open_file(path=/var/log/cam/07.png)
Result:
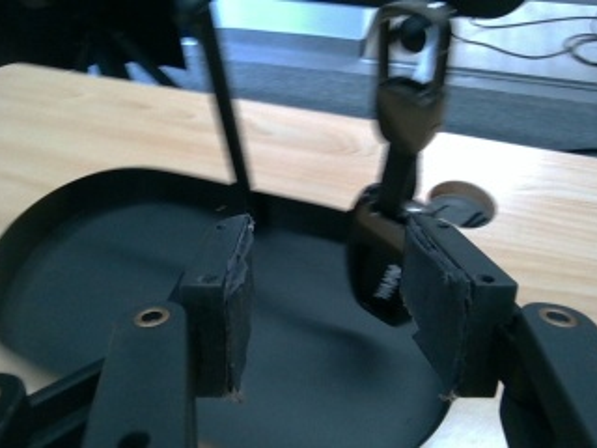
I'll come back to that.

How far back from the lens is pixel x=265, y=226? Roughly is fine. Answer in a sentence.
The depth of pixel x=265, y=226 is 30 cm.
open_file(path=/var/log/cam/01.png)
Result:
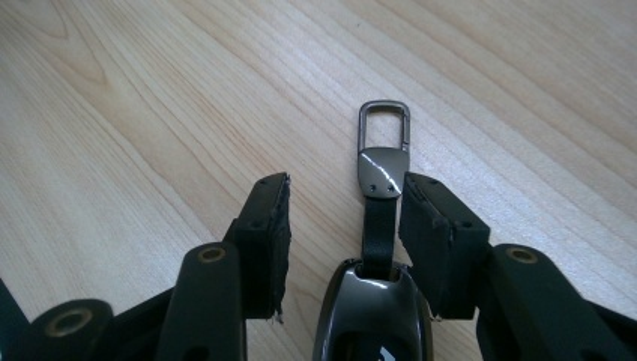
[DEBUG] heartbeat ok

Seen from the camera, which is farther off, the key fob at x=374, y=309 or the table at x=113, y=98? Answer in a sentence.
Of the key fob at x=374, y=309 and the table at x=113, y=98, the camera is farther from the table.
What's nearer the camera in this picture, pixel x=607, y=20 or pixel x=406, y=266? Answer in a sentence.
Of pixel x=607, y=20 and pixel x=406, y=266, the one in front from the camera's view is pixel x=406, y=266.
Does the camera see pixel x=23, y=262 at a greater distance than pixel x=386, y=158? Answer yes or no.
Yes
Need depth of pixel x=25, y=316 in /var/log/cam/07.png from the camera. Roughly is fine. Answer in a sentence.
The image puts pixel x=25, y=316 in /var/log/cam/07.png at a depth of 26 cm.
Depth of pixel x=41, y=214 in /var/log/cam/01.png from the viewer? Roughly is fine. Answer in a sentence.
Pixel x=41, y=214 in /var/log/cam/01.png lies at roughly 16 cm from the camera.
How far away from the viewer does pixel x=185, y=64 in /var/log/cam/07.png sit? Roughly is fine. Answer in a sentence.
Pixel x=185, y=64 in /var/log/cam/07.png lies at roughly 137 cm from the camera.
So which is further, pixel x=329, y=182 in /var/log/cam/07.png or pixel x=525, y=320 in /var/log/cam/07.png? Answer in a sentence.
Between pixel x=525, y=320 in /var/log/cam/07.png and pixel x=329, y=182 in /var/log/cam/07.png, the one that lies farther from the camera is pixel x=329, y=182 in /var/log/cam/07.png.
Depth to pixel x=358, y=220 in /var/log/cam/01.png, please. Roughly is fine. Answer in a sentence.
From the lens, pixel x=358, y=220 in /var/log/cam/01.png is about 14 cm away.
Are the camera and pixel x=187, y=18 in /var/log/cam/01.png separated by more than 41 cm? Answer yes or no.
No
